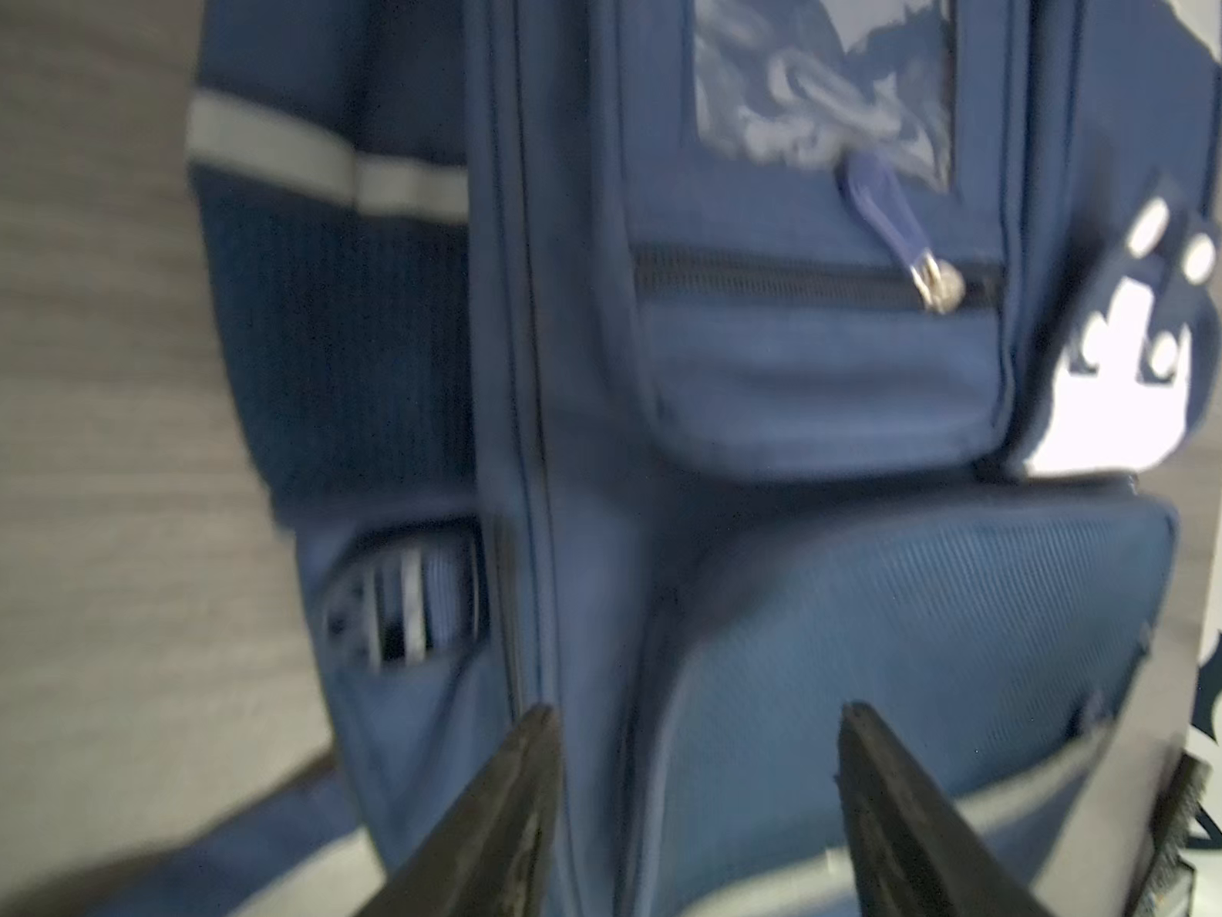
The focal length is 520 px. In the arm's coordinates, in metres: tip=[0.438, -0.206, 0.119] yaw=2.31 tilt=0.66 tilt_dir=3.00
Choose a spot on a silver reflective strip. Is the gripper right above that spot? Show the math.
Silver reflective strip: at (247, 139)
Where the gripper would land: (619, 668)
Error right in the picture ≈ -0.068 m
Error up in the picture ≈ 0.108 m
Picture right, in the arm's axes = (cos(yaw), sin(yaw)) = (cos(2.31), sin(2.31)) = (-0.674, 0.739)
Picture up, in the arm's axes = (-sin(yaw), cos(yaw)) = (-0.739, -0.674)
Move = error right × picture right + error up × picture up = -0.068 × (-0.674, 0.739) + 0.108 × (-0.739, -0.674) = (-0.034, -0.123) m
Goal = tip + move = (0.438, -0.206) + (-0.034, -0.123) = (0.404, -0.329) m
Length of the move = √((-0.034)² + (-0.123)²) = 0.128 m
Lined up (within 0.02 m)? 0.128 ≥ 0.02, so no
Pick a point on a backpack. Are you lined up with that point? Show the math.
Backpack: at (812, 383)
Where the gripper would land: (619, 668)
Error right in the picture ≈ 0.035 m
Error up in the picture ≈ 0.063 m
Picture right, in the arm's axes = (cos(yaw), sin(yaw)) = (cos(2.31), sin(2.31)) = (-0.674, 0.739)
Picture up, in the arm's axes = (-sin(yaw), cos(yaw)) = (-0.739, -0.674)
Move = error right × picture right + error up × picture up = 0.035 × (-0.674, 0.739) + 0.063 × (-0.739, -0.674) = (-0.070, -0.017) m
Goal = tip + move = (0.438, -0.206) + (-0.070, -0.017) = (0.368, -0.223) m
Length of the move = √((-0.070)² + (-0.017)²) = 0.072 m
Lined up (within 0.02 m)? 0.072 ≥ 0.02, so no
